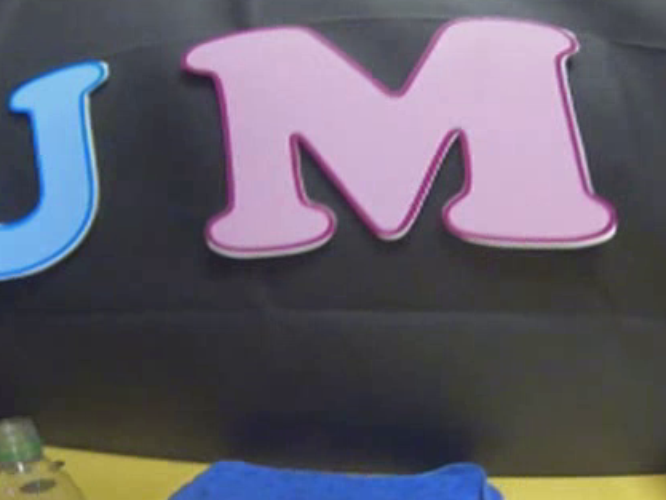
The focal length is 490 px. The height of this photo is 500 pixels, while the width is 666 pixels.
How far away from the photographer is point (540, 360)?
1.441 ft

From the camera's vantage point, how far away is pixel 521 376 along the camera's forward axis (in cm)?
44.5

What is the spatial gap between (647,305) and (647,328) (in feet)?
0.088

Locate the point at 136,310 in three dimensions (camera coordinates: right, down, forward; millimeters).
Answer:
(-217, 67, 506)

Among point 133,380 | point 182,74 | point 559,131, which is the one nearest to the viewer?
point 559,131

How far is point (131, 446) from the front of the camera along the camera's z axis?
55.6 centimetres

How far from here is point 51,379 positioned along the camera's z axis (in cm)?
55.6

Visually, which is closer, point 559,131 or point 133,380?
point 559,131

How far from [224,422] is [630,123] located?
594 mm

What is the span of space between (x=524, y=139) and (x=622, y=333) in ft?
0.759

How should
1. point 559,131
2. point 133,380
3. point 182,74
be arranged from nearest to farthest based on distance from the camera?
point 559,131
point 182,74
point 133,380

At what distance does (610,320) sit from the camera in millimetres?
419

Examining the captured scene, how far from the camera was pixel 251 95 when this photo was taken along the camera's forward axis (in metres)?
0.447

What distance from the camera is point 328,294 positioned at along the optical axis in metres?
0.467

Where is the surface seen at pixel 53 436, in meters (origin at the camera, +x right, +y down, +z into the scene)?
(-0.421, 0.284, 0.582)

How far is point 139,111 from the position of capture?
46.8cm

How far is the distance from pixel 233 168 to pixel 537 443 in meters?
0.449

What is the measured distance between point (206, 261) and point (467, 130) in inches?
11.53

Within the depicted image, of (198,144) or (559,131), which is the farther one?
(198,144)

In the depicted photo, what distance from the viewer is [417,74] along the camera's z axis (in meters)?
0.421

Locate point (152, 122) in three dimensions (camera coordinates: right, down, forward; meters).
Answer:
(-0.178, -0.169, 0.467)

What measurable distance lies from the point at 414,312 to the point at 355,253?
0.084m
